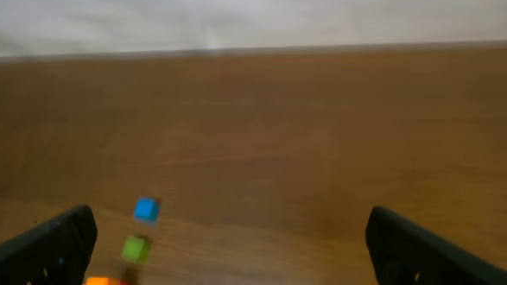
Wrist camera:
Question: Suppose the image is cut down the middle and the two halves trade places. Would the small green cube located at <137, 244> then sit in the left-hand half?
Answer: No

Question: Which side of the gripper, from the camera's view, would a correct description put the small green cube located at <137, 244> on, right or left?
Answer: Left

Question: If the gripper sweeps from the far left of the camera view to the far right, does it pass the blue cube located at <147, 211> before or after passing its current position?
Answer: Before

